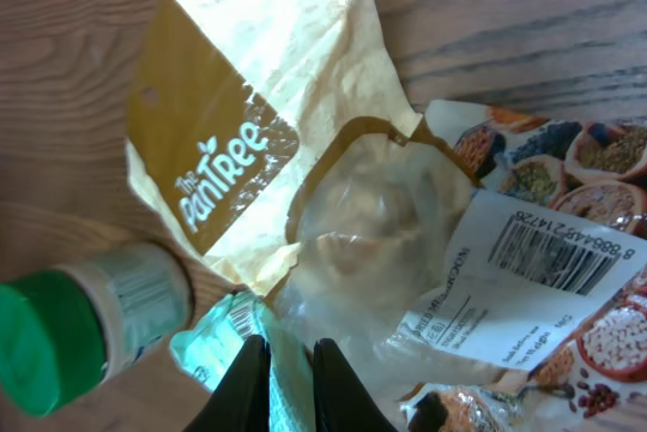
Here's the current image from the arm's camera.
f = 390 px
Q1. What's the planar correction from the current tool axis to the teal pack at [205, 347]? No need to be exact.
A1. 0.05 metres left, 0.08 metres down

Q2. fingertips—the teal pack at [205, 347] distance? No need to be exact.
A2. about 0.13 metres

